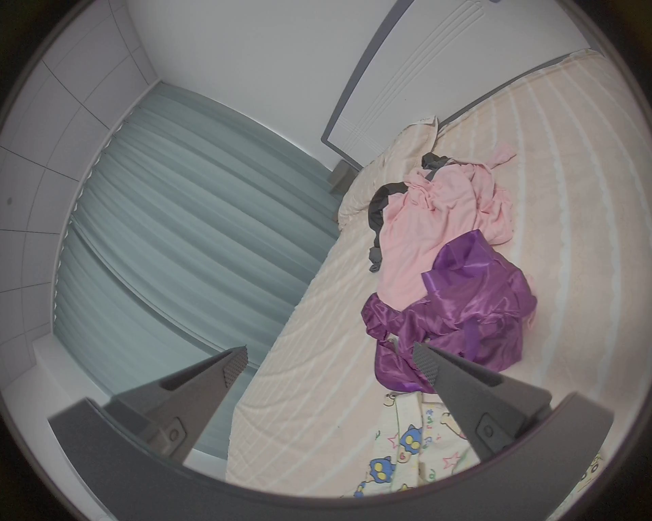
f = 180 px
[request] What's the range from the camera to pixel (254, 105) in centimetres? A rough figure will do.
[reply] about 101 centimetres
[request] Say the depth of pixel (402, 275). (in centimetres) A rough figure will do.
[reply] about 31 centimetres
[request] So how far away from us is pixel (326, 382) in this picture in centimetres? A rough figure will do.
[reply] about 39 centimetres
[request] Give the 3D distance separating pixel (402, 275) and pixel (254, 105). (in centimetres) A rough figure will do.
[reply] about 156 centimetres
[request] Which one is closer to the lens, pixel (209, 249) or pixel (321, 371), in this image?
[reply] pixel (321, 371)
